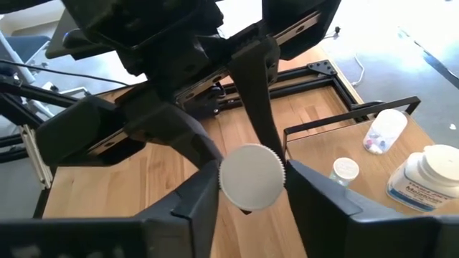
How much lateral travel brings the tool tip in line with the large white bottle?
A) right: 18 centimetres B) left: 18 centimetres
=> A
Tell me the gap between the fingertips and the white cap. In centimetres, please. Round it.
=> 1 centimetre
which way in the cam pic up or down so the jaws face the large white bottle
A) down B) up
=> A
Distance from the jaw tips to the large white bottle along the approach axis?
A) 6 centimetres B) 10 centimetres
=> B
